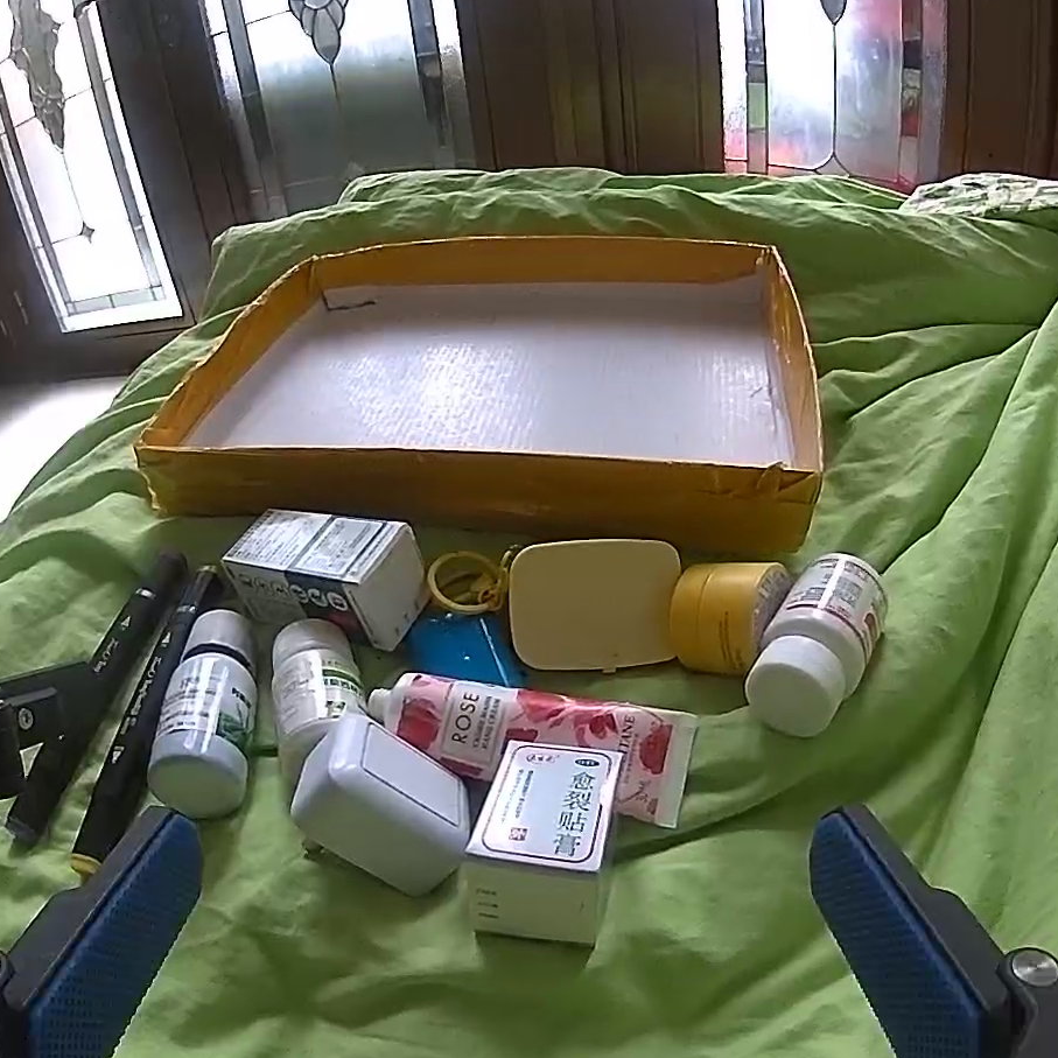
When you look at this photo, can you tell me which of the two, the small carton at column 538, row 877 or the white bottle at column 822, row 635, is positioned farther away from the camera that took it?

the white bottle

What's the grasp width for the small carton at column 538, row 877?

about 3.4 cm

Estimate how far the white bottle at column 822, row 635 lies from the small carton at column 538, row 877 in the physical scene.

about 11.2 cm

